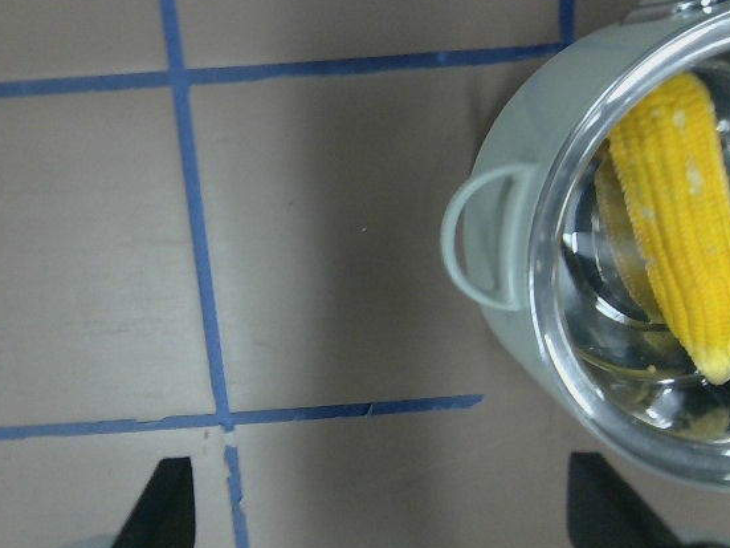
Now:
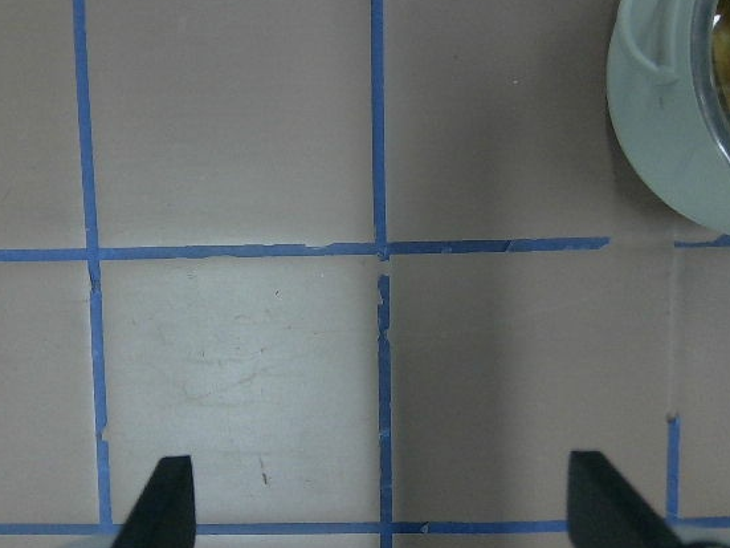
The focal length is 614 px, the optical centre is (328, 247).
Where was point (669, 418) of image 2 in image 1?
hidden
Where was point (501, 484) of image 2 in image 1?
out of view
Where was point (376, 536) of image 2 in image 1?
out of view
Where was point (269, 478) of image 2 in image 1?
out of view
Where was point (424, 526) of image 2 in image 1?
out of view
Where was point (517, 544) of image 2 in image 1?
out of view
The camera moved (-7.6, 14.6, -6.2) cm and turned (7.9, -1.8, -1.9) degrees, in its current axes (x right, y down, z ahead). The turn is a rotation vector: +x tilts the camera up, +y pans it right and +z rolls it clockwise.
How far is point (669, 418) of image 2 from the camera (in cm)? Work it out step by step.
In image 1: hidden, so can't triangulate
Estimated depth ≈ 51.1 cm
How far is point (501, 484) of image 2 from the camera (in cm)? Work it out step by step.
In image 1: out of view, so can't triangulate
Estimated depth ≈ 51.9 cm
